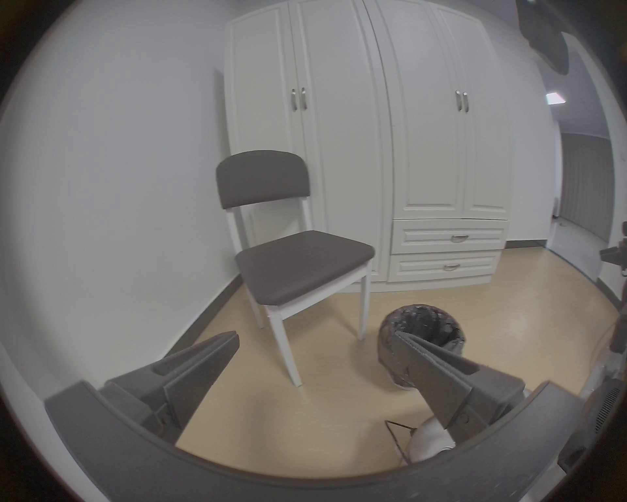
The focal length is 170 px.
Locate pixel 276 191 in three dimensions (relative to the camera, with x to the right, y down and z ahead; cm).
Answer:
(-14.8, -24.1, 65.0)

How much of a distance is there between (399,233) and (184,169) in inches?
45.21

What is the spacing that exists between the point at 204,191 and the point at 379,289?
1188 mm

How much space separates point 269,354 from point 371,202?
0.83m

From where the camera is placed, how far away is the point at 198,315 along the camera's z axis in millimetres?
771

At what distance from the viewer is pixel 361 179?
2.401 feet

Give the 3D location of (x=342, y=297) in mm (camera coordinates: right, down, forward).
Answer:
(173, 272, 982)

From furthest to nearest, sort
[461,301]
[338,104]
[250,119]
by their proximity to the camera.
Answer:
1. [461,301]
2. [250,119]
3. [338,104]

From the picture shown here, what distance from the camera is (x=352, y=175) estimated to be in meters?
0.73

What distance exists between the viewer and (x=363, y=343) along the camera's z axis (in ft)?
2.18

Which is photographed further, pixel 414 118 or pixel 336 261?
pixel 414 118

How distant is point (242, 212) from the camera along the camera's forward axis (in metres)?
0.88

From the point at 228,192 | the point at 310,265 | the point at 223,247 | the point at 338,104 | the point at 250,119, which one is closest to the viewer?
the point at 310,265

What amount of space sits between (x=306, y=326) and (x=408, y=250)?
0.66 meters

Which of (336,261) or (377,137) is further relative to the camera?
(377,137)

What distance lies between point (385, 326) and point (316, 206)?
60.6cm

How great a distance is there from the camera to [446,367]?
45 millimetres

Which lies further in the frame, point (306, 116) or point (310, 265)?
point (306, 116)

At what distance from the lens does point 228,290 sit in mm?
1044

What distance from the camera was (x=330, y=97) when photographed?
1.948 feet

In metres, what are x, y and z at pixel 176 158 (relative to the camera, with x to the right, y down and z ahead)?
(-0.670, -0.461, 0.626)

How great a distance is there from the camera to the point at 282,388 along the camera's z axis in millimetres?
512

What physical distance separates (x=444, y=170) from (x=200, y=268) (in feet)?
4.43
